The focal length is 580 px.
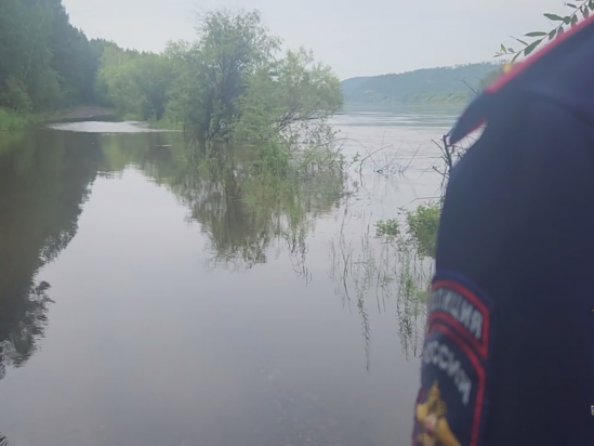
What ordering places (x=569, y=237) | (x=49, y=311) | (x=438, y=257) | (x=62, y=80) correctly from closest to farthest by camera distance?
(x=569, y=237) < (x=438, y=257) < (x=49, y=311) < (x=62, y=80)

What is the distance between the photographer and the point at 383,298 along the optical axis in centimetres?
643

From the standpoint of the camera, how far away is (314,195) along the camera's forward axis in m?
12.5

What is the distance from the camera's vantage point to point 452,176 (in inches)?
29.4

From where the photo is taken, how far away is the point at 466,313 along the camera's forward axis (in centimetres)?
71

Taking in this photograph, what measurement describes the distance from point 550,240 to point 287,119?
937 inches

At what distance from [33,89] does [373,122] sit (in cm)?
2789

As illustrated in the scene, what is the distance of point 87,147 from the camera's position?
24.5m

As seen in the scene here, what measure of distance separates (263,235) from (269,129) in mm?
8718

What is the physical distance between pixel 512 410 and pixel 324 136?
18636 millimetres

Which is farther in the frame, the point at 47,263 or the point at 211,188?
the point at 211,188

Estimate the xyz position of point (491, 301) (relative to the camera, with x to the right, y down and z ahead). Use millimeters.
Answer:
(230, 93, 683)

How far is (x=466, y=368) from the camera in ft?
2.36

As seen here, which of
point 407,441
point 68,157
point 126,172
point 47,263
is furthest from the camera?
point 68,157

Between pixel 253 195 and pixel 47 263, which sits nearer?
pixel 47 263

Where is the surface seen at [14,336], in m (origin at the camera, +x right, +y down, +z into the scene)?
(-2.49, 1.00, 5.21)

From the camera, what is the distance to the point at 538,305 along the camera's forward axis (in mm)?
659

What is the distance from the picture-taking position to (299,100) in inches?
1014

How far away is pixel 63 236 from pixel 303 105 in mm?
17559

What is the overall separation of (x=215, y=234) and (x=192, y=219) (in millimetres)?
1337

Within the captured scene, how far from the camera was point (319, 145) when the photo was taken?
1711 centimetres

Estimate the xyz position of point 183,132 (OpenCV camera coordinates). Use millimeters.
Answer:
(-6309, -5026, 32607)

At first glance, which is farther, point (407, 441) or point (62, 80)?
point (62, 80)
